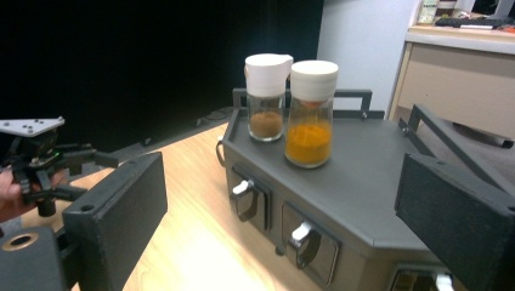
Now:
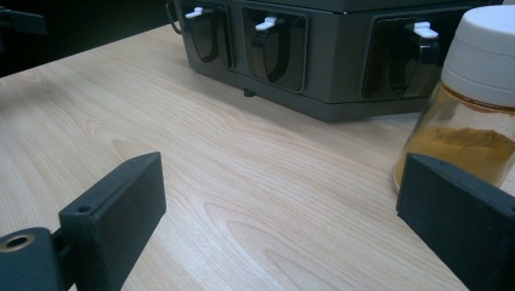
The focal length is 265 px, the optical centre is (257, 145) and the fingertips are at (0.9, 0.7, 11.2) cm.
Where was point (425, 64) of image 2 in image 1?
out of view
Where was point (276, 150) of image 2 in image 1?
out of view
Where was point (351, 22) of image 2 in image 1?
[376, 266]
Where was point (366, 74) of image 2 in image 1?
out of view
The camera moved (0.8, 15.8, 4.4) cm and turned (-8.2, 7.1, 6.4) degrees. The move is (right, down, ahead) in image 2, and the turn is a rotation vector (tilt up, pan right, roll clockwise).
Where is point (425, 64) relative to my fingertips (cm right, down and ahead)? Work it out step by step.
Match in image 1: out of view, so can't triangulate
Depth ≈ 20.2 cm
Right of the camera ≈ 13.0 cm
Down from the camera ≈ -6.3 cm
From the fingertips = (right, down, depth) − fingertips = (13.0, -6.3, 20.2) − (0.9, 0.7, 11.2) = (12.1, -7.0, 9.0) cm
Between the fingers? no
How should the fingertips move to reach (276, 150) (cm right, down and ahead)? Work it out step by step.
Match in image 1: out of view, so can't triangulate
Depth ≈ 25.7 cm
Right of the camera = (x − centre x) × depth ÷ focal length = (276 − 257) × 25.7 ÷ 265 = 1.8 cm
Down from the camera = (y − centre y) × depth ÷ focal length = (150 − 145) × 25.7 ÷ 265 = 0.5 cm
From the fingertips = (right, down, depth) − fingertips = (1.8, 0.5, 25.7) − (0.9, 0.7, 11.2) = (0.9, -0.2, 14.5) cm
Between the fingers? no
